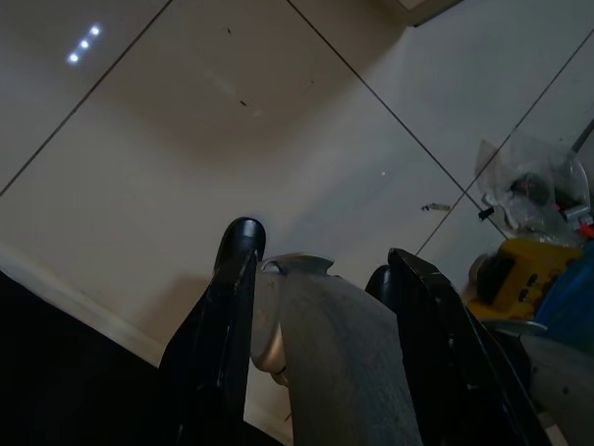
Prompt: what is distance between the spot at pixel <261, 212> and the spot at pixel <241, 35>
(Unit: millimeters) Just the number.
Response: 280

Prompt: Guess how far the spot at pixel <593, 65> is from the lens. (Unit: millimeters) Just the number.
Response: 825

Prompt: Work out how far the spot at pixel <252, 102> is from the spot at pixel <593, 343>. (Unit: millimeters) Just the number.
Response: 622

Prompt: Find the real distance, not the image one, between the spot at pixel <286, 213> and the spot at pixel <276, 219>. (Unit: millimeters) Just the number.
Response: 20

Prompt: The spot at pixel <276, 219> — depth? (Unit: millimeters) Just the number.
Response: 679

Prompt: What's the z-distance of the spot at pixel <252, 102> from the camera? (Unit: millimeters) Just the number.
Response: 640

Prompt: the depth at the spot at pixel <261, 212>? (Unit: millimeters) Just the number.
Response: 670

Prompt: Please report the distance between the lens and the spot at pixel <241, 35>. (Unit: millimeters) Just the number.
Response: 621

